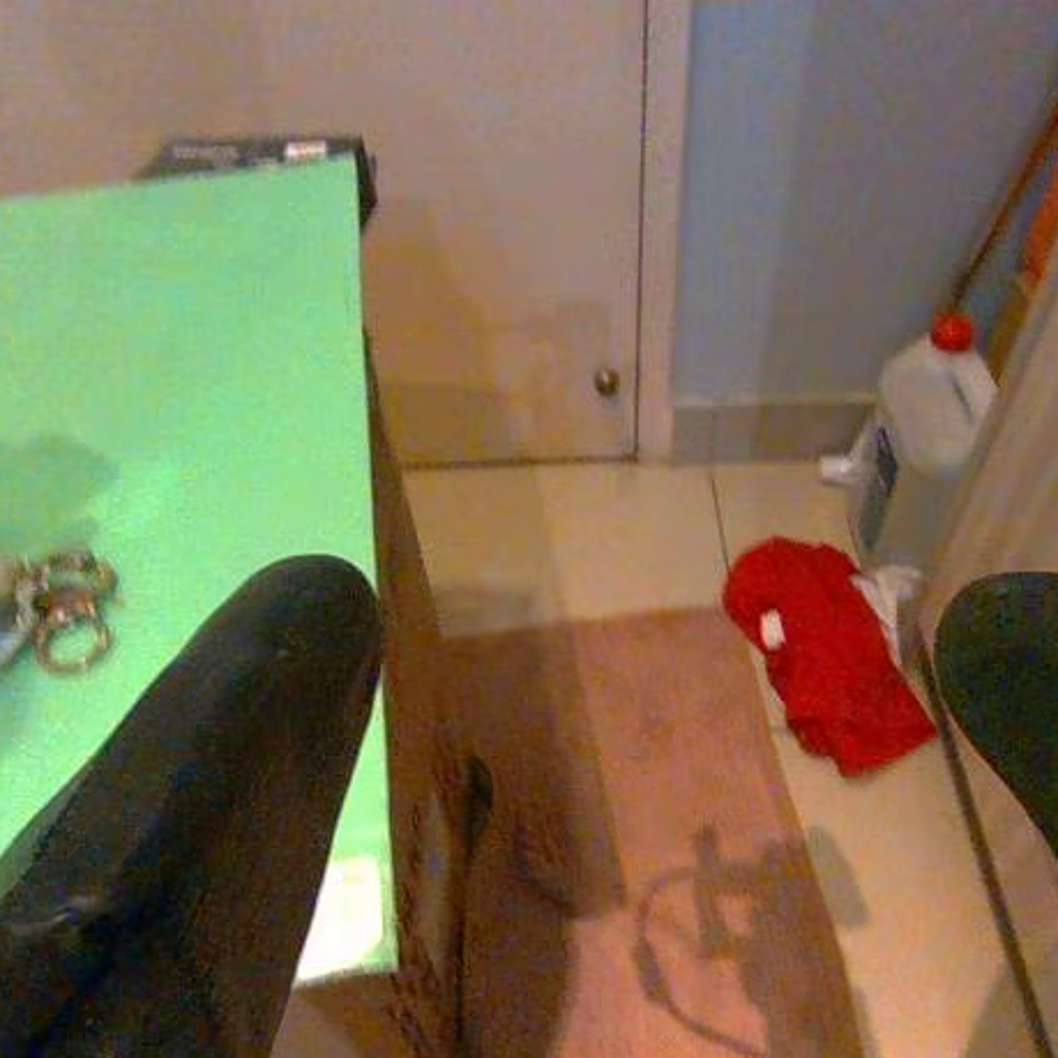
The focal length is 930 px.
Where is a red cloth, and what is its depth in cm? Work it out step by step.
Pixel: (856, 713)
Endpoints: (766, 544), (886, 759)
Span in pixels = sqrt((886 - 766)**2 + (759 - 544)**2) = 246 px
True span ~ 25.7 cm
Distance from the camera = focal length * true span / span in pixels = 930 * 25.7 / 246 = 97.2 cm
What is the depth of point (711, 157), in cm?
88.5
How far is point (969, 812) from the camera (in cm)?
85.9
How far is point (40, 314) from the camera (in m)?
0.46
